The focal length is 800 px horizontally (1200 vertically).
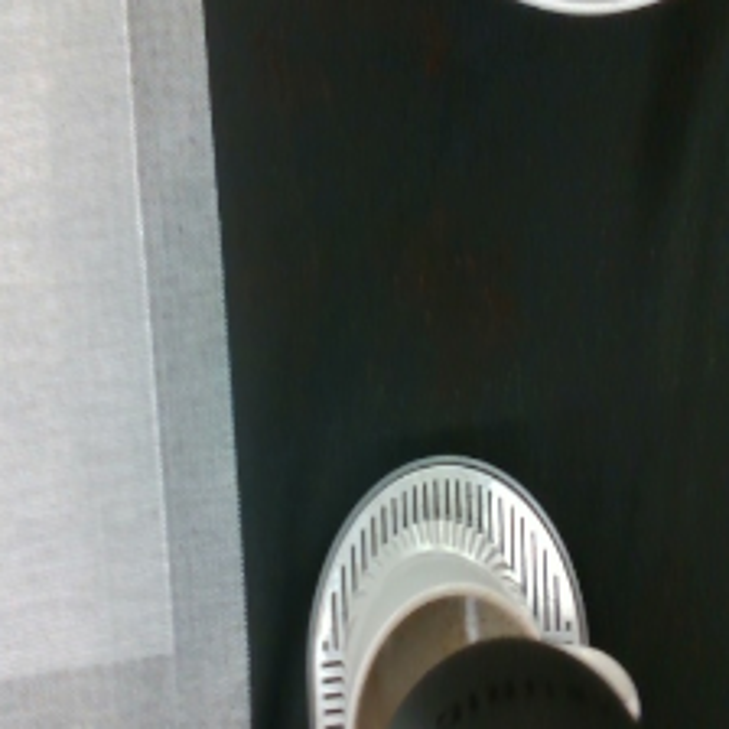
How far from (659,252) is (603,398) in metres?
0.062

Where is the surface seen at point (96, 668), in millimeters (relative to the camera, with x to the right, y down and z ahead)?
(-157, 113, 452)

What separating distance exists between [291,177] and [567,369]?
0.559ft

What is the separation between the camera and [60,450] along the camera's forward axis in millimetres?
447

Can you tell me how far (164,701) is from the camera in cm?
45.3

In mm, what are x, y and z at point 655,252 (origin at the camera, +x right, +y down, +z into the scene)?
(155, -42, 447)

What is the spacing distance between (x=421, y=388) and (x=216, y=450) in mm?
117

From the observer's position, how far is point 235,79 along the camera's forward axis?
0.440 metres

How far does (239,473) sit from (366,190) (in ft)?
0.418

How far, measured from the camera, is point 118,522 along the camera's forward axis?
1.475 ft

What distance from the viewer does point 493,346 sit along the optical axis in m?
0.448

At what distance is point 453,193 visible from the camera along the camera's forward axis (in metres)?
0.445

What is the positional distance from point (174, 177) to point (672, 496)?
302mm

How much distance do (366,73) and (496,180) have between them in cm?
8.2

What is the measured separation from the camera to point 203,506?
0.449m

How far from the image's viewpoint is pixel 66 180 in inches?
17.36

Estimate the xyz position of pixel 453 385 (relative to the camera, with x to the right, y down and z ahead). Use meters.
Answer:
(0.044, 0.007, 0.448)

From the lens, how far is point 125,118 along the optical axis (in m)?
0.440
